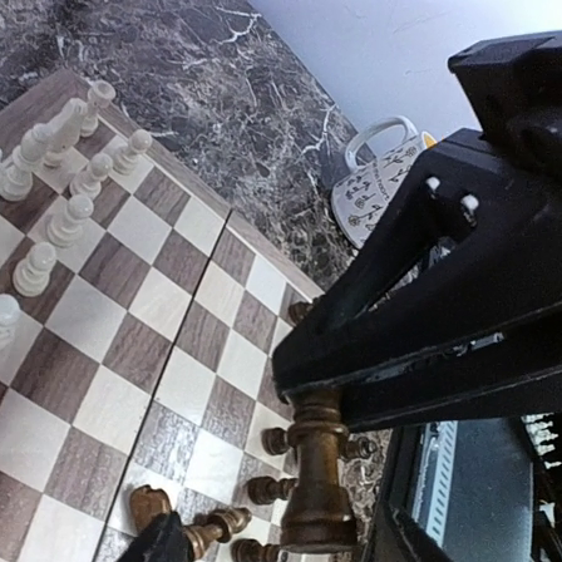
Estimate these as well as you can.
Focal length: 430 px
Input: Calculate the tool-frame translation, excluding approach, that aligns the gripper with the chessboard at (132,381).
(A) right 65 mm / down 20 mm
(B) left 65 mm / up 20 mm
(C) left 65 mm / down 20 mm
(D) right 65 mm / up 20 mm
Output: C
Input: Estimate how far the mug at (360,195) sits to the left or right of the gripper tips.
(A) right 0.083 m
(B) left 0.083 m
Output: A
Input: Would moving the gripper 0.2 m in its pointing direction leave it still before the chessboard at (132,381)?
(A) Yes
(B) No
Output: B
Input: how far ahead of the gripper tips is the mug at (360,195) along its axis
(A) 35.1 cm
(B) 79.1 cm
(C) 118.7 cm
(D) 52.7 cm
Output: A
